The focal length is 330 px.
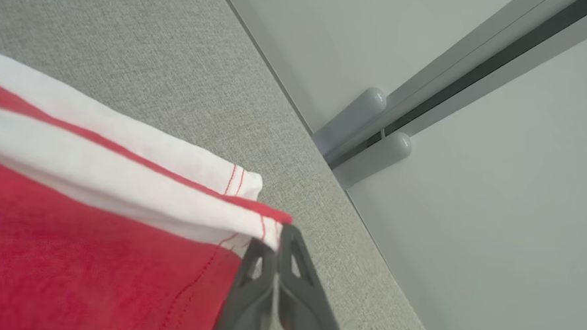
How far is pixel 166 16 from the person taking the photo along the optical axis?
0.677ft

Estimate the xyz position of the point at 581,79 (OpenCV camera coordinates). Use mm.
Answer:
(273, -80, 333)

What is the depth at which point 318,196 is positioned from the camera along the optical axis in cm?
21.9

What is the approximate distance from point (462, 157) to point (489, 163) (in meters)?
0.031

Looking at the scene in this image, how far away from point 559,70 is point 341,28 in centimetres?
27.0

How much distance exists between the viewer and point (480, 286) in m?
0.472

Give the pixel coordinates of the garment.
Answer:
(10, 257)

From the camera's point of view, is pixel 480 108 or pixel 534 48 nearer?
pixel 534 48

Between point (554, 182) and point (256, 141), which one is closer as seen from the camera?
point (256, 141)

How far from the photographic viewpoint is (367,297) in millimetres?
207

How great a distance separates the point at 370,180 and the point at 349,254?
0.359 meters

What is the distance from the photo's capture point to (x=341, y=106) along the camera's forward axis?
0.551m

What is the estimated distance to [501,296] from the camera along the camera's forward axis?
0.453 meters

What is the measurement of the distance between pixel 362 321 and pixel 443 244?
0.354m

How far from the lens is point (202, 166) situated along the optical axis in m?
0.160

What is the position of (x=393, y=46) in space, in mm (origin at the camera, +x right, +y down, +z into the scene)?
(129, -153, 457)

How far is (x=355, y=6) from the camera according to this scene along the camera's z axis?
476mm
